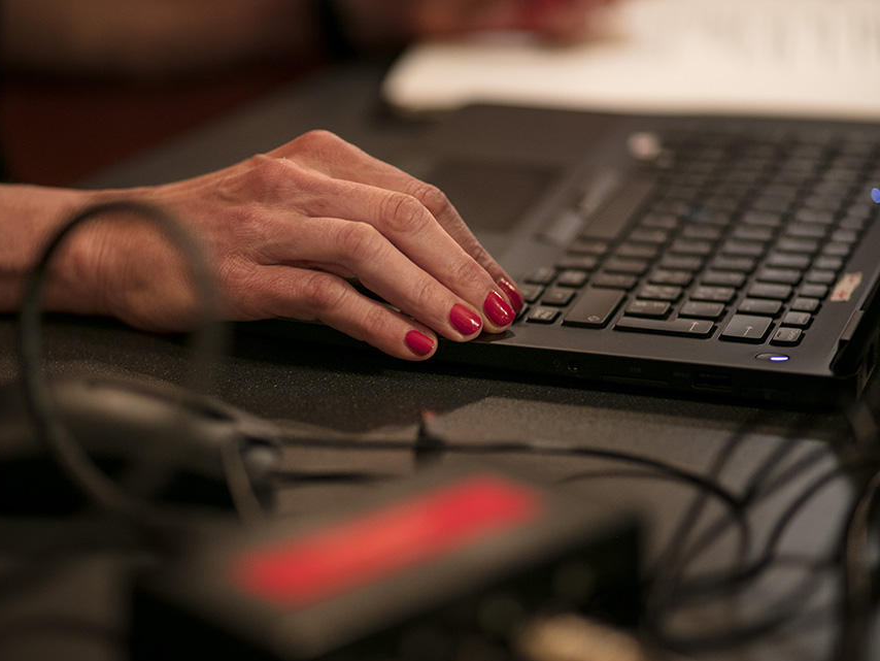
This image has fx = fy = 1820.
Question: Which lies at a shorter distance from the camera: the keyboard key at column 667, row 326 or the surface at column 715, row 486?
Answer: The surface at column 715, row 486.

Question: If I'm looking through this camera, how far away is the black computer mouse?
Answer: About 544 mm.

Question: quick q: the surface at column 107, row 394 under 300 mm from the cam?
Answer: No.

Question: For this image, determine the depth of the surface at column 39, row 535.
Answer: About 546 mm.

